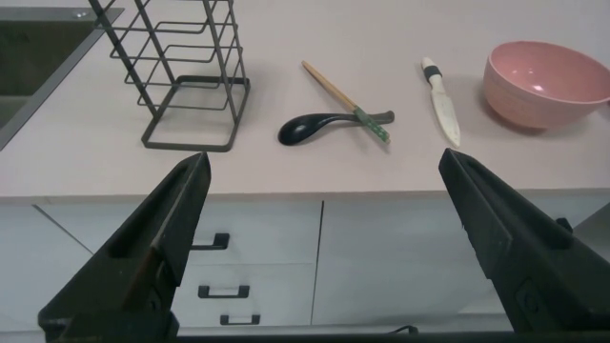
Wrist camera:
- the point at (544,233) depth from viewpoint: 82 mm.
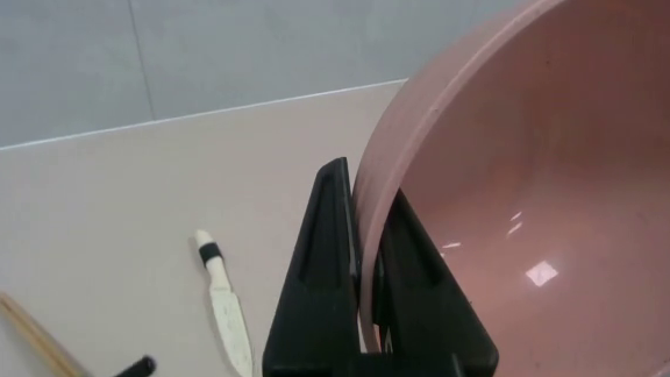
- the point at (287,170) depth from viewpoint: 643 mm.
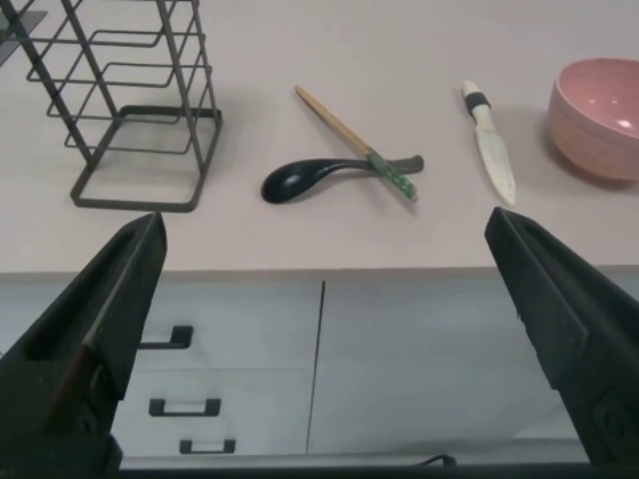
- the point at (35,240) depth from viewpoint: 356 mm.
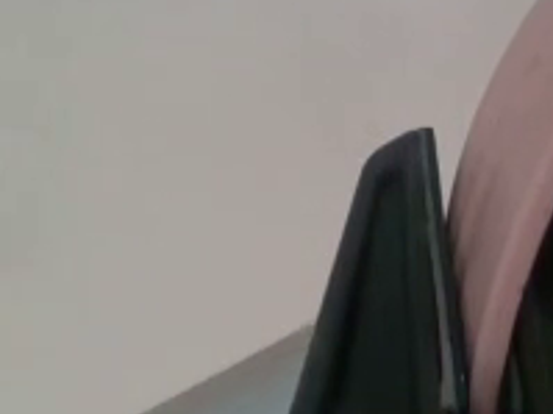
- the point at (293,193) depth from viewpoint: 456 mm.
